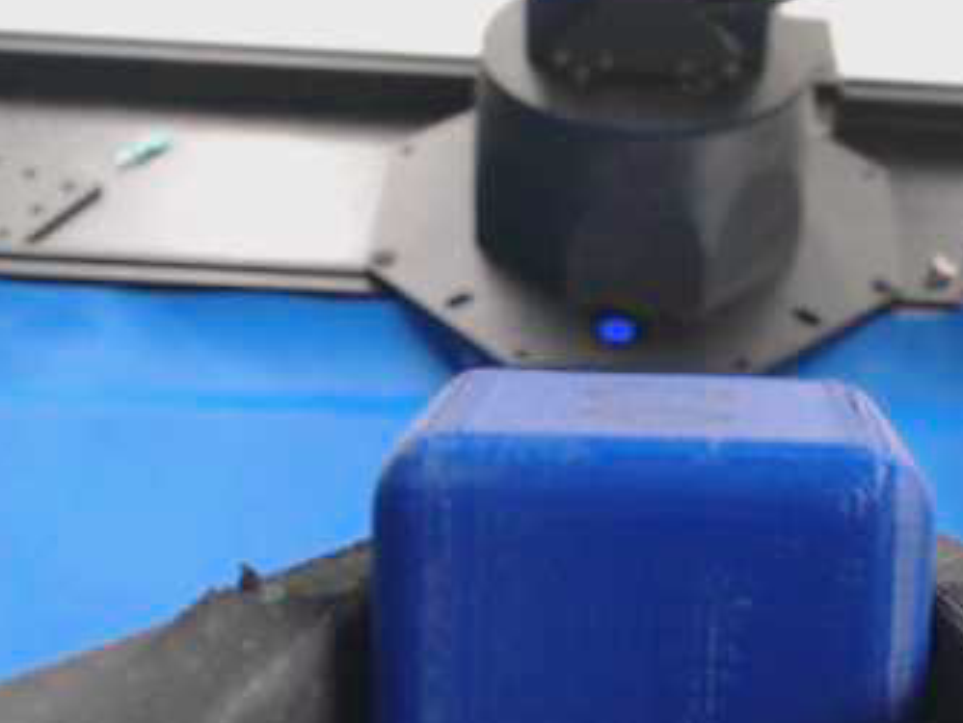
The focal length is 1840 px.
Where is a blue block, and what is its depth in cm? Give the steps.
Location: (652, 689)
Endpoints: (371, 675), (918, 694)
Size in pixels = √((918 - 371)² + (694 - 675)²) = 547 px
Physical size ≈ 3.8 cm
Distance from the camera = focal length · physical size / size in pixels = 1840 · 3.8 / 547 = 12.8 cm
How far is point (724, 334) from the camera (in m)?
0.645
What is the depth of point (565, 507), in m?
0.124
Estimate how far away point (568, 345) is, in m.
0.636
